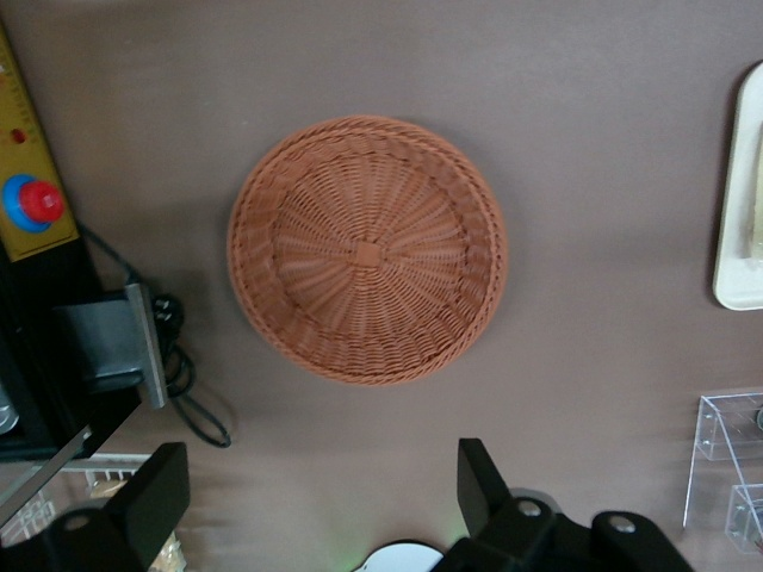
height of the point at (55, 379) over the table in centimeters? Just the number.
11.6
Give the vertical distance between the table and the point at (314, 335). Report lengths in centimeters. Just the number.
2.7
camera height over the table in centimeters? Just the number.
51.7
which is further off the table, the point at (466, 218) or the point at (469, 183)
point at (469, 183)
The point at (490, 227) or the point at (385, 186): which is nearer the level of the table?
point at (385, 186)
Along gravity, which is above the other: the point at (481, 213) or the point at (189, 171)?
point at (481, 213)
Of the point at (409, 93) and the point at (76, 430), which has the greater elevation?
point at (76, 430)
